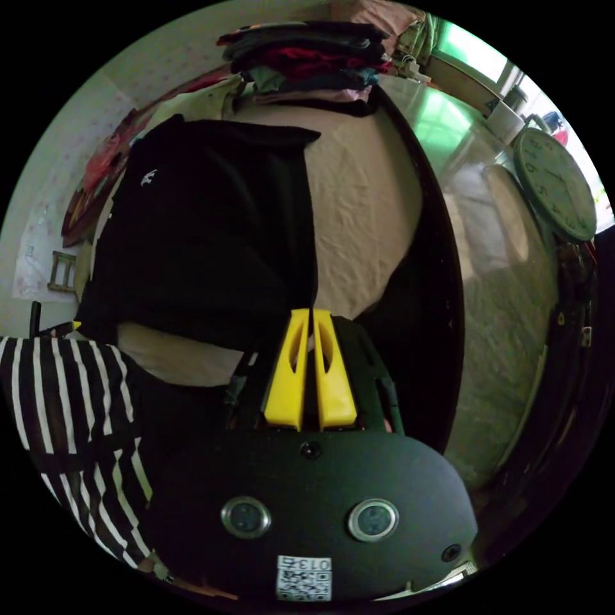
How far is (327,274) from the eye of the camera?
0.880 feet

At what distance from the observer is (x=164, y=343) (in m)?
0.293

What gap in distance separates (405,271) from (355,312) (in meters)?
0.109

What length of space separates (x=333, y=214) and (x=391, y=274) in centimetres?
13.5

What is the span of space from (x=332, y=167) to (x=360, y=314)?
0.280 metres

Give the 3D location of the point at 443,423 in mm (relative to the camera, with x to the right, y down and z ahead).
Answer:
(214, 177, 207)

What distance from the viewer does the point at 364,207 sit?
0.268m

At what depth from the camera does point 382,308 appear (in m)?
0.264

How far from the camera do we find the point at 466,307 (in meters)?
0.196

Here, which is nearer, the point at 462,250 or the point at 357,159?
the point at 462,250

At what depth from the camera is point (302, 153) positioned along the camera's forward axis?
27.0 cm

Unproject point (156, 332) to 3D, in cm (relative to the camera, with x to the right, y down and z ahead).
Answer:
(-31.9, 4.0, 29.3)

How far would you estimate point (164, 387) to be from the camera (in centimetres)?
28.8

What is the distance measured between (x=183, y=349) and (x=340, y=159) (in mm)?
477

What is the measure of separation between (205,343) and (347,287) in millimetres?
258

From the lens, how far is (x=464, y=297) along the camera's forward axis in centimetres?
19.7

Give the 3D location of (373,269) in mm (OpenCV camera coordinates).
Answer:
(99, -68, 264)

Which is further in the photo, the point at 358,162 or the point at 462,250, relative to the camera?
the point at 358,162

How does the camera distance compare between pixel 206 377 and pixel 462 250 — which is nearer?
pixel 462 250

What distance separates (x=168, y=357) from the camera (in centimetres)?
29.2

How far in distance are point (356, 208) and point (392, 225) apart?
0.221 ft
